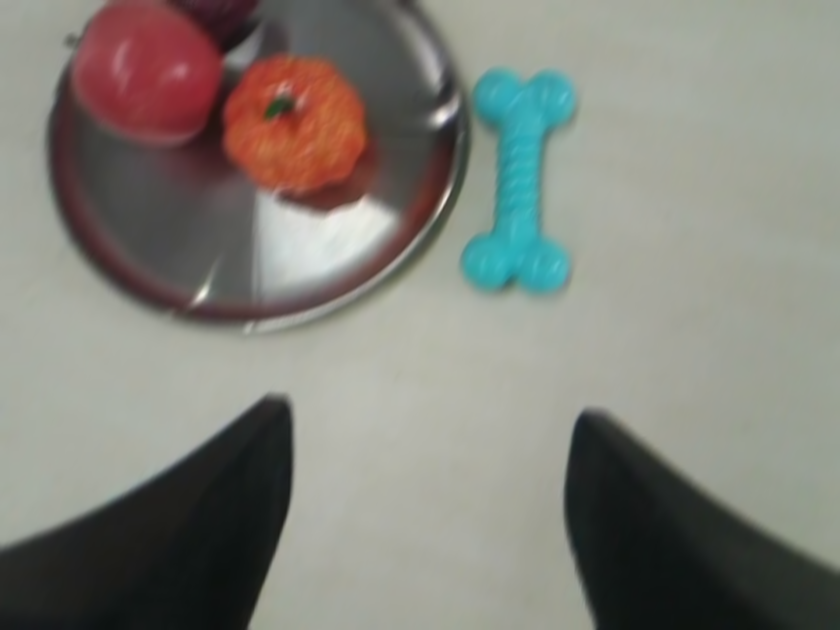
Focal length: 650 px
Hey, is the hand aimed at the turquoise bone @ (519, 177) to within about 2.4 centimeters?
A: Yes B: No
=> B
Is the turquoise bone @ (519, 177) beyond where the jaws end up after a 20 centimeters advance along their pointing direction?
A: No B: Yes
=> B
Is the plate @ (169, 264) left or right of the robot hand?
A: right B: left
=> B
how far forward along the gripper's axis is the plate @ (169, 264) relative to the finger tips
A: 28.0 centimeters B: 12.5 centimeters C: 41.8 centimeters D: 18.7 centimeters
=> A
